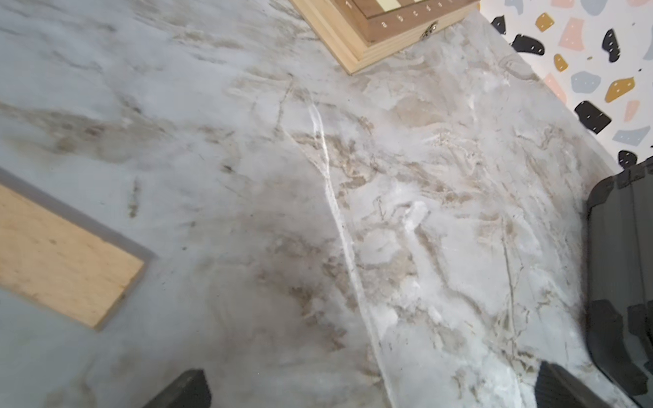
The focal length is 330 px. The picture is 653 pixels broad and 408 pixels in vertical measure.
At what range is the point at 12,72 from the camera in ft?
0.522

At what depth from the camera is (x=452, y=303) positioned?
20.7 centimetres

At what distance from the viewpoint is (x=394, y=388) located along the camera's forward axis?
170 millimetres

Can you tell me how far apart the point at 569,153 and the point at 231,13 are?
0.398m

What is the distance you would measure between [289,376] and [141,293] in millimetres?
69

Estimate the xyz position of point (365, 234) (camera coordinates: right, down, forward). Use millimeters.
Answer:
(25, 17, 200)

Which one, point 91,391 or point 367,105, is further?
point 367,105

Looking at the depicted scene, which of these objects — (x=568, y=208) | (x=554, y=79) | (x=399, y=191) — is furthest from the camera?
(x=554, y=79)

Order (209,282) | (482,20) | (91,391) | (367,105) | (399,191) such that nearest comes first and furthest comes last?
(91,391), (209,282), (399,191), (367,105), (482,20)

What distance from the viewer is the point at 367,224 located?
203 millimetres

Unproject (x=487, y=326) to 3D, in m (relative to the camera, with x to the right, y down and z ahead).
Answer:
(0.109, 0.077, 0.212)

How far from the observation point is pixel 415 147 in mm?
251

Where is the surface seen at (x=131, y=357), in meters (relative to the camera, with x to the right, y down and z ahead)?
(-0.070, 0.052, 0.135)

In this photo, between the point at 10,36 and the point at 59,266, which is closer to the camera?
the point at 59,266

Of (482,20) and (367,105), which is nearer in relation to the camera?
(367,105)

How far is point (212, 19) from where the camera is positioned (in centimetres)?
21.6

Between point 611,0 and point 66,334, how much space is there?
571mm

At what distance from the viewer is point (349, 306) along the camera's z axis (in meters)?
0.178

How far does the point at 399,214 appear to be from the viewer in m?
0.218

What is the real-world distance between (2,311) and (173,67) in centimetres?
12.3

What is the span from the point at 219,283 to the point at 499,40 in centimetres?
44.8

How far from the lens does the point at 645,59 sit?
0.380m

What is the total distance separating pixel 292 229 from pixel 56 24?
14.3 cm
